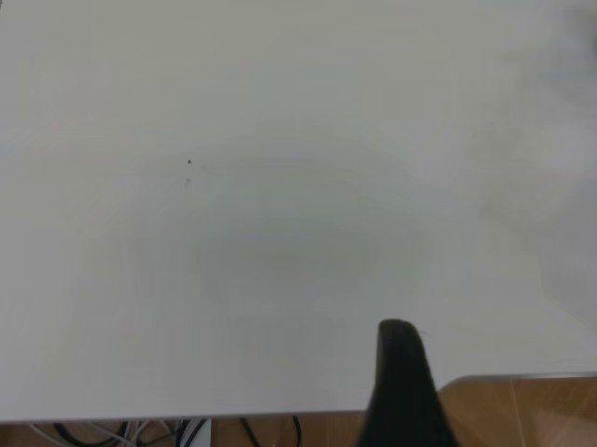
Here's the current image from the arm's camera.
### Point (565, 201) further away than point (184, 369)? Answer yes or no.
yes

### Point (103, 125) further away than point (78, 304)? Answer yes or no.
yes

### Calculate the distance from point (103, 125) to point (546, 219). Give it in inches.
approx. 16.9 inches

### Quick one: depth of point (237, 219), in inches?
approx. 20.5 inches

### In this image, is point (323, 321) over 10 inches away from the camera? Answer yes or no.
yes

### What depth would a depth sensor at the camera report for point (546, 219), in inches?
approx. 20.7 inches

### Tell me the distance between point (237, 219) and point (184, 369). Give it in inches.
approx. 5.5 inches

